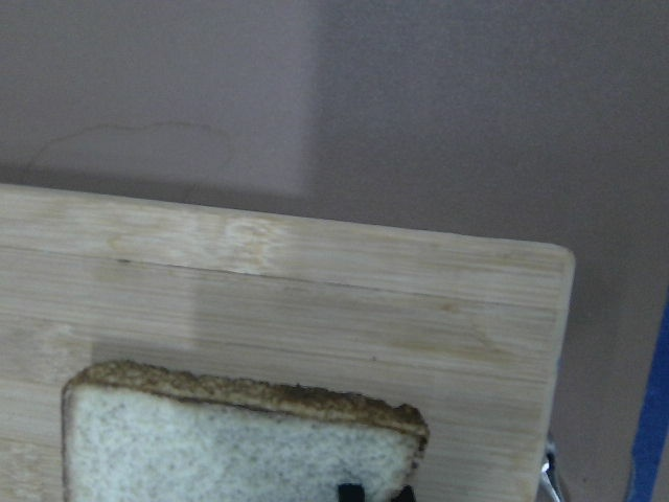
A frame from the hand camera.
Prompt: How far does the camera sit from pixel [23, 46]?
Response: 16.7 cm.

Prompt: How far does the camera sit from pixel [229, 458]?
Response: 14.4 cm.

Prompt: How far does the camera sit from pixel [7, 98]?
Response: 17.0 cm.

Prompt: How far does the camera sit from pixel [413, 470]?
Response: 15.5 cm.

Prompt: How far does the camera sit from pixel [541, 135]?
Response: 15.4 cm.

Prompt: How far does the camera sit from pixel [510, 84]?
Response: 15.3 cm.

